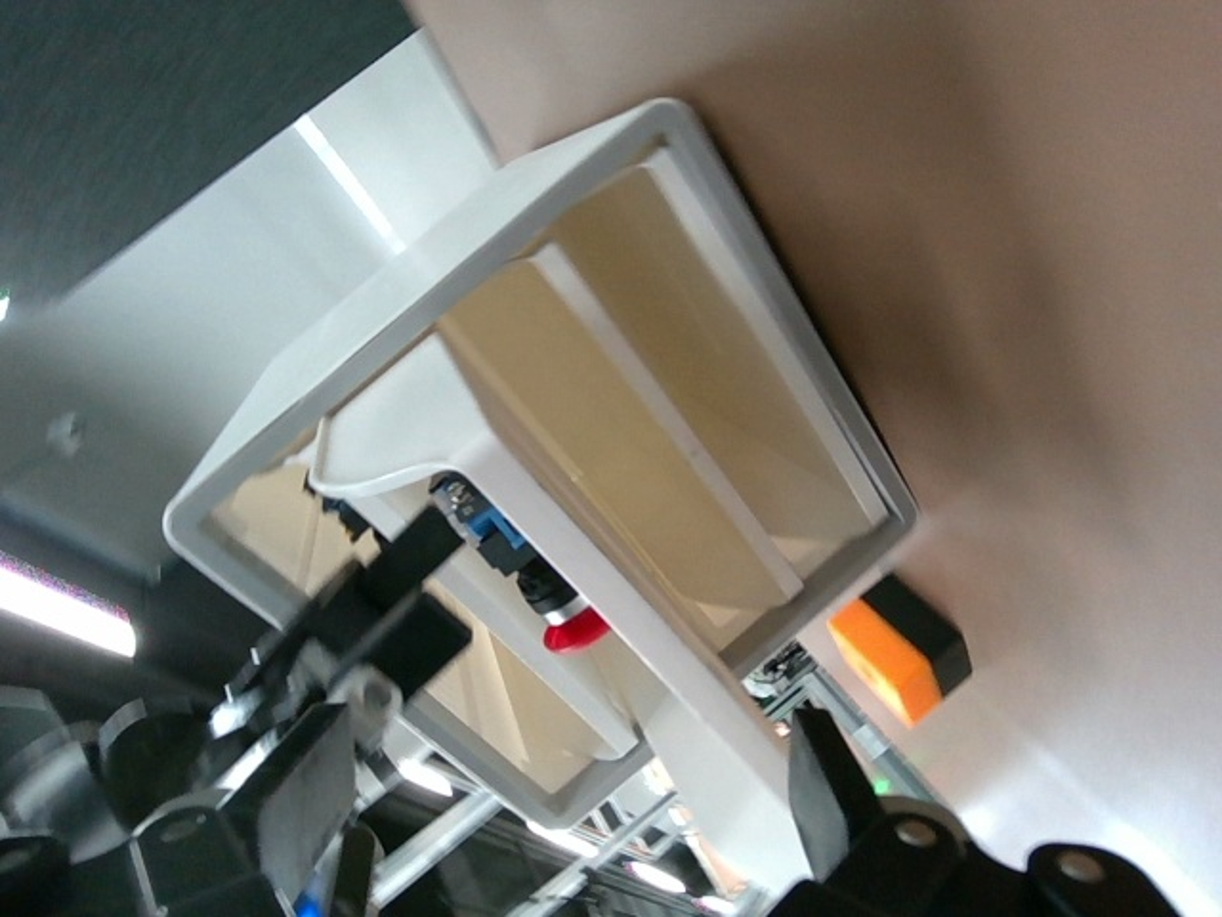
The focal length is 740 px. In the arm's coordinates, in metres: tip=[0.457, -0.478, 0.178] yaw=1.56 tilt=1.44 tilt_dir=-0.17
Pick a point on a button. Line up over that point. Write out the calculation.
Button: pixel (573, 625)
Spot straight below the gripper: (1166, 236)
Offset right in the image ≈ -0.017 m
Offset up in the image ≈ -0.115 m
Image right, in the arm's axes = (cos(yaw), sin(yaw)) = (cos(1.56), sin(1.56)) = (0.011, 1.000)
Image up, in the arm's axes = (-sin(yaw), cos(yaw)) = (-1.000, 0.011)
Move = offset right × image right + offset up × image up = -0.017 × (0.011, 1.000) + (-0.115) × (-1.000, 0.011) = (0.115, -0.018) m
Goal = tip + move = (0.457, -0.478) + (0.115, -0.018) = (0.572, -0.496) m
Distance to move = √(0.115² + (-0.018)²) = 0.116 m
Already lined up (within 0.02 m)? 0.116 ≥ 0.02, so no
